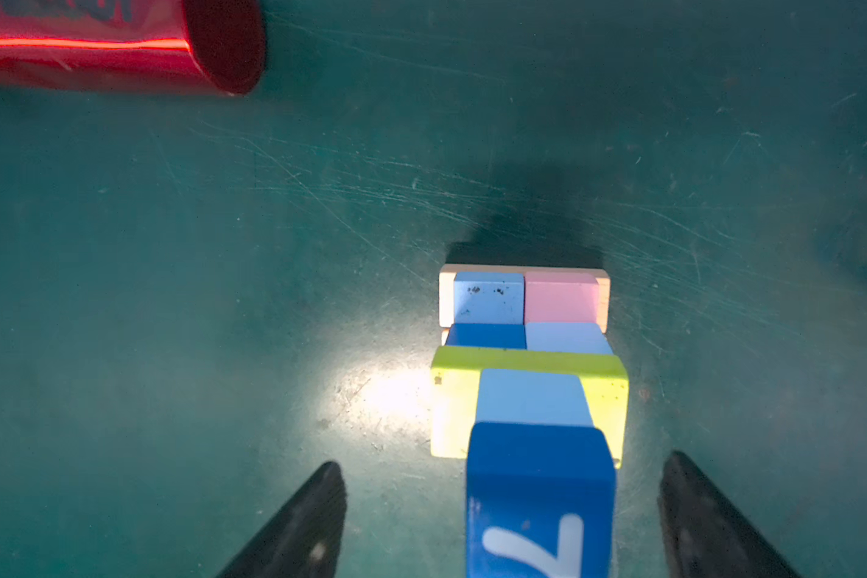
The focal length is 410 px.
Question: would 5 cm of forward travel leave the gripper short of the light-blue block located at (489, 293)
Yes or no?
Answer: Yes.

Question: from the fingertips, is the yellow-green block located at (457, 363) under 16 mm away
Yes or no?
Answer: No.

